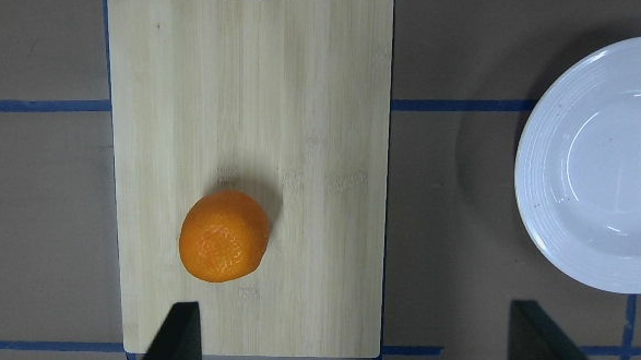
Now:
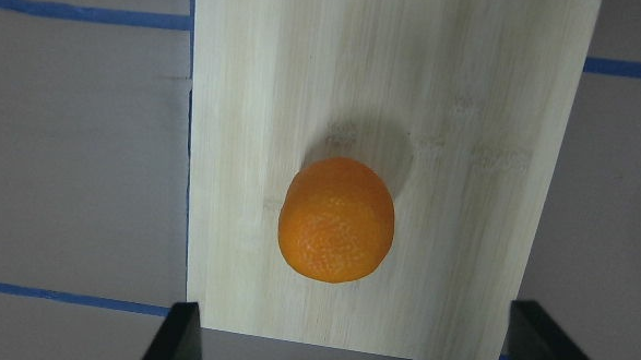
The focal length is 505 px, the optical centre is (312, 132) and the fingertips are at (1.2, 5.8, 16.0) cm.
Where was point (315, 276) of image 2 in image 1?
[207, 277]
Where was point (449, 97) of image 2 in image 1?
[301, 138]
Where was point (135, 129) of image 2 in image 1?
[74, 190]
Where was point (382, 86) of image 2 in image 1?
[253, 135]
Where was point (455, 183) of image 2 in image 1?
[317, 202]
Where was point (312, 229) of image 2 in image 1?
[201, 239]
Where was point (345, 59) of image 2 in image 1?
[223, 118]
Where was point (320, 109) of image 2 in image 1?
[210, 157]
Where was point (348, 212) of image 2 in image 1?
[225, 222]
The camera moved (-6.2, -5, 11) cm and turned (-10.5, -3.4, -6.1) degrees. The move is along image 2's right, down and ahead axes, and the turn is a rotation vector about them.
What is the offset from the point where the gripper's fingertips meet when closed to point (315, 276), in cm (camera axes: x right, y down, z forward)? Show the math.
Match in image 1: (207, 277)
Lens distortion: small
Corrected for the turn = (207, 277) rotated by (10.5, 3.4, 6.1) degrees = (231, 170)
Shift in y = 170 - 276 = -106 px
Pixels from centre = 170 - 132 = 38 px
Depth = (focal length · move down - pixels from centre · move ahead) / shift = (505 · (-5) - 38 · 11) / (-106) = (-2525 - 418) / (-106) = -2943 / (-106) = 27.8 cm
Right of the camera = (x - centre x) · depth / focal length = (315 - 312) · 27.8 / 505 = 0.2 cm
Down from the camera = (y - centre y) · depth / focal length = (276 - 132) · 27.8 / 505 = 7.9 cm
From the fingertips = (right, down, depth) - fingertips = (0.2, 7.9, 27.8) - (1.2, 5.8, 16.0) = (-1.0, 2.1, 11.8) cm
If I closed now, would that point be between the fingertips? no
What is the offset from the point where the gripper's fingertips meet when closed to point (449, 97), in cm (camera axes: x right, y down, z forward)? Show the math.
Match in image 1: (301, 138)
Lens distortion: small
Corrected for the turn = (301, 138) rotated by (10.5, 3.4, 6.1) degrees = (335, 45)
Shift in x = 335 - 449 = -114 px
Pixels from centre = 335 - 312 = 23 px
Depth = (focal length · move right - pixels from centre · move ahead) / shift = (505 · (-6.2) - 23 · 11) / (-114) = (-3131 - 253) / (-114) = -3384 / (-114) = 29.7 cm
Right of the camera = (x - centre x) · depth / focal length = (449 - 312) · 29.7 / 505 = 8.1 cm
Down from the camera = (y - centre y) · depth / focal length = (97 - 132) · 29.7 / 505 = -2.1 cm
From the fingertips = (right, down, depth) - fingertips = (8.1, -2.1, 29.7) - (1.2, 5.8, 16.0) = (6.9, -7.9, 13.7) cm
If I closed now, would that point be between the fingertips? no
